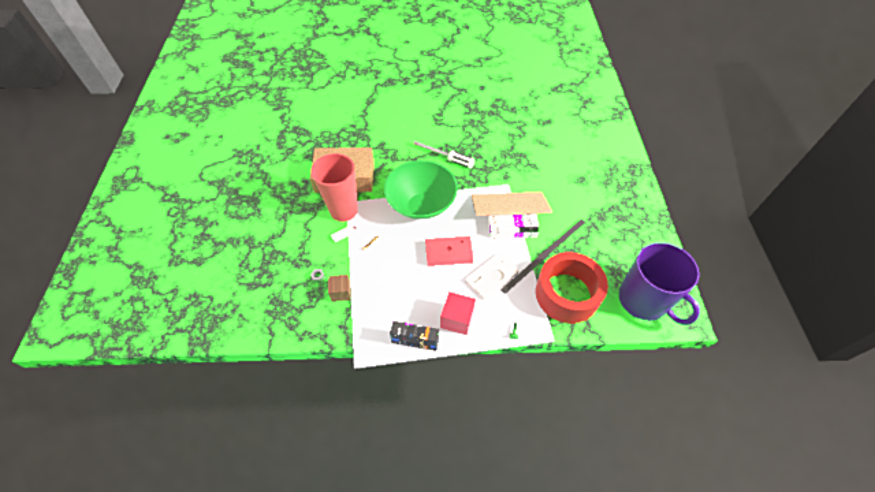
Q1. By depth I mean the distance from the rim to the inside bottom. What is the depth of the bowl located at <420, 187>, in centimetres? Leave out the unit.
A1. 4.9

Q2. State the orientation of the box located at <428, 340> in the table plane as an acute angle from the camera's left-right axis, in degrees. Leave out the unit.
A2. 11

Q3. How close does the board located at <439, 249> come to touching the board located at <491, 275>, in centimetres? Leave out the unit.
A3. 1.6

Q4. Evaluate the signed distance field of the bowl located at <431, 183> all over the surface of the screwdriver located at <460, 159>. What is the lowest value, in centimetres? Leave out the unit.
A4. 6.3

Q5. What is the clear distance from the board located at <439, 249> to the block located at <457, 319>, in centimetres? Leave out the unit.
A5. 7.3

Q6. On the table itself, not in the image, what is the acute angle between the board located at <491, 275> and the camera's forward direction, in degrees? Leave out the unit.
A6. 49

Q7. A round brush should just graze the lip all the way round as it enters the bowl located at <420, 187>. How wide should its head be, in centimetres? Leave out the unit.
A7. 12.4

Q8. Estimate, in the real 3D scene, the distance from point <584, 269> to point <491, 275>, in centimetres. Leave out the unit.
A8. 15.0

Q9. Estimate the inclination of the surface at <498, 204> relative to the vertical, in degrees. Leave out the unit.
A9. 66

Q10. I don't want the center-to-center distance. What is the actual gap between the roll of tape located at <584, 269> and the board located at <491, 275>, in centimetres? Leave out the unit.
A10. 3.4

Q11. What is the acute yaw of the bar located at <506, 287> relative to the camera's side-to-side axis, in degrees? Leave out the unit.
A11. 43

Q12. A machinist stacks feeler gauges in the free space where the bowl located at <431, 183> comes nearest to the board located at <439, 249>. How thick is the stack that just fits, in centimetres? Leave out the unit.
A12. 3.4

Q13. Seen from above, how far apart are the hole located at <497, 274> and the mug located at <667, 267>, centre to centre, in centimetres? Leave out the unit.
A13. 24.0

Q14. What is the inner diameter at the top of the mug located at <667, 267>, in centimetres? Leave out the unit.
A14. 8.3

